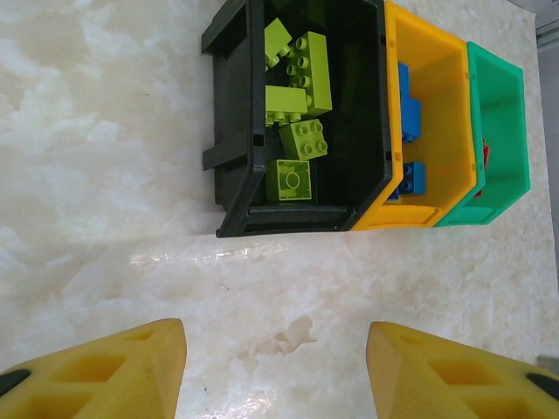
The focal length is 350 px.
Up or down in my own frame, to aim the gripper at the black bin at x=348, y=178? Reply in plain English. Move down.
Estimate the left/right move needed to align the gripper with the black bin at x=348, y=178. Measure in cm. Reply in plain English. Around 5.9 centimeters to the right.
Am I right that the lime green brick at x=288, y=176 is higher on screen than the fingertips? Yes.
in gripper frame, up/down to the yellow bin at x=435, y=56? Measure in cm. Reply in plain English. Shift 6.3 centimeters up to line up.
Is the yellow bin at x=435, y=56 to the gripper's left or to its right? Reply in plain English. Right.
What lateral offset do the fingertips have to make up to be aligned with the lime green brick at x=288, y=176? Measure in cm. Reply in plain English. It's 1.0 centimeters to the right.
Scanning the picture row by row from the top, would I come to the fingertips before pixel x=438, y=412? Yes.
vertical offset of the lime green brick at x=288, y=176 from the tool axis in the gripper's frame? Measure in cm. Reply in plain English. You'd move 2.4 centimeters down.
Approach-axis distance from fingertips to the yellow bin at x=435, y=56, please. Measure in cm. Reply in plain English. Approx. 29.0 centimeters.
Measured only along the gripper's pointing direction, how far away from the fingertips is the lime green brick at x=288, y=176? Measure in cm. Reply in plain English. Roughly 19.4 centimeters.
